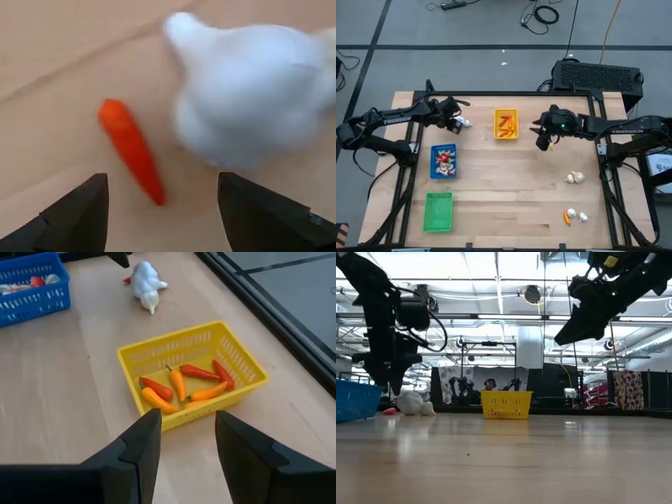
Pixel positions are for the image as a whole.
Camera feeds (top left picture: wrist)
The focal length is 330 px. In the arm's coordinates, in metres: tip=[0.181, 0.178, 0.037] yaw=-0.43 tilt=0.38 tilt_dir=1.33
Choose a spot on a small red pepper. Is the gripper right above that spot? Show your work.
Small red pepper: pixel (131, 149)
Spot straight below the gripper: (160, 179)
Offset right in the picture ≈ -0.013 m
Offset up in the picture ≈ 0.014 m
Picture right, in the arm's axes = (cos(yaw), sin(yaw)) = (cos(-0.43), sin(-0.43)) = (0.909, -0.417)
Picture up, in the arm's axes = (-sin(yaw), cos(yaw)) = (0.417, 0.909)
Move = offset right × picture right + offset up × picture up = -0.013 × (0.909, -0.417) + 0.014 × (0.417, 0.909) = (-0.006, 0.018) m
Target = tip + move = (0.181, 0.178) + (-0.006, 0.018) = (0.175, 0.196) m
Distance to move = √((-0.006)² + 0.018²) = 0.019 m
Lined up (within 0.02 m)? 0.019 < 0.02, so yes
